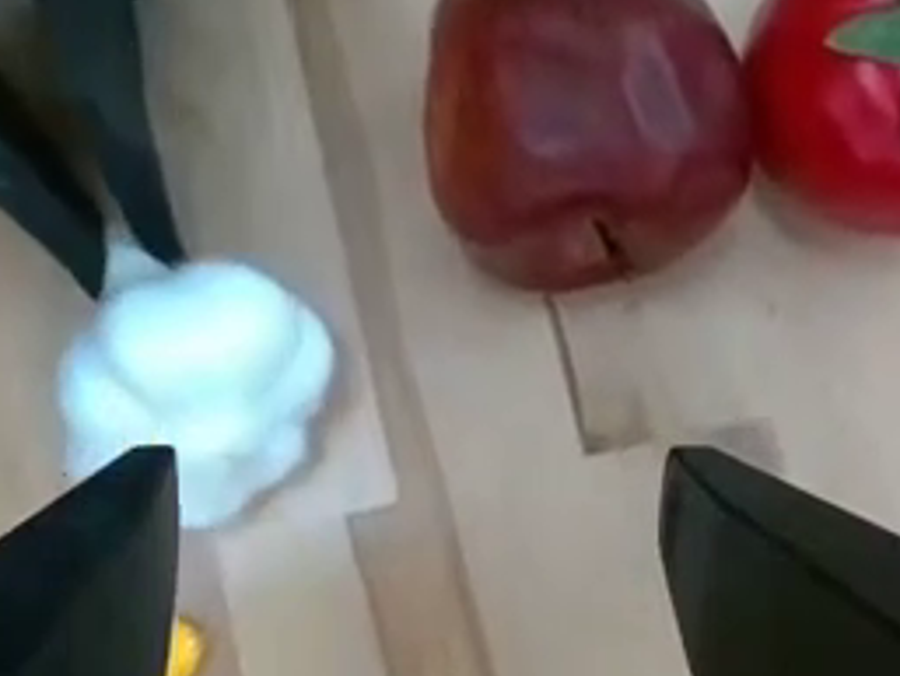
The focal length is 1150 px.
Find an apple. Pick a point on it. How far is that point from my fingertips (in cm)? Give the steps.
Where the fingertips would meet: at (453, 507), depth ≈ 10.9 cm
Apple: at (583, 78), depth ≈ 21.7 cm
Ahead = object depth - fingertip depth = 21.7 - 10.9 = 10.8 cm
Right of the fingertips ≈ 3.5 cm
Down from the fingertips ≈ -6.3 cm
Straight-line distance = √(ahead² + right² + down²) = √(10.8² + 3.5² + (-6.3)²) = 13.0 cm
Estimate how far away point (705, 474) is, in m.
0.10
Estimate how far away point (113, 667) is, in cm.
8.3
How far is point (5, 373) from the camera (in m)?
0.28
